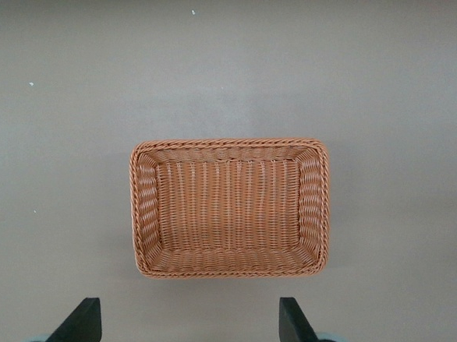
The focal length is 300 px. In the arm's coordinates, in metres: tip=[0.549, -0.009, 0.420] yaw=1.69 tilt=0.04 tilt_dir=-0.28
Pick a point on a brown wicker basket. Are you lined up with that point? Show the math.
Brown wicker basket: pixel (224, 206)
Where the gripper would land: (208, 194)
Error right in the image ≈ 0.030 m
Error up in the image ≈ -0.024 m
Image right, in the arm's axes = (cos(yaw), sin(yaw)) = (cos(1.69), sin(1.69)) = (-0.119, 0.993)
Image up, in the arm's axes = (-sin(yaw), cos(yaw)) = (-0.993, -0.119)
Move = error right * image right + error up * image up = 0.030 * (-0.119, 0.993) + (-0.024) * (-0.993, -0.119) = (0.020, 0.033) m
Target = tip + move = (0.549, -0.009) + (0.020, 0.033) = (0.569, 0.024) m
Distance to move = sqrt(0.020^2 + 0.033^2) = 0.039 m
Lined up (within 0.02 m)? 0.039 >= 0.02, so no
